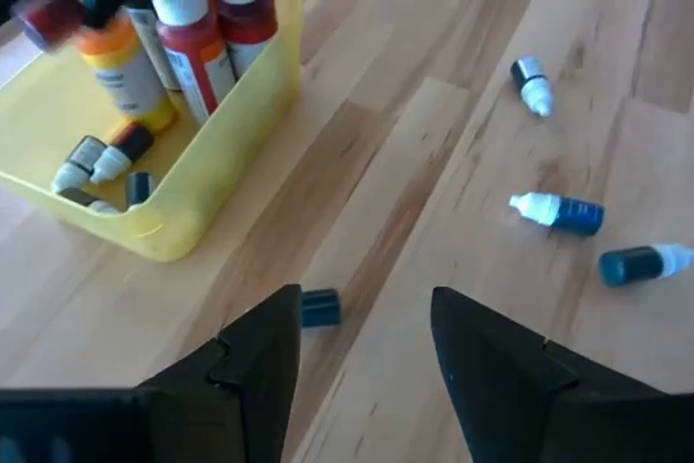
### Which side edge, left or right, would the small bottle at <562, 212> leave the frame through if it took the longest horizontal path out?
left

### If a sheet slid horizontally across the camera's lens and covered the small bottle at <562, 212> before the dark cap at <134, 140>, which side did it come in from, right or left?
right

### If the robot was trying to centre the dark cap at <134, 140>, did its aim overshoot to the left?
no

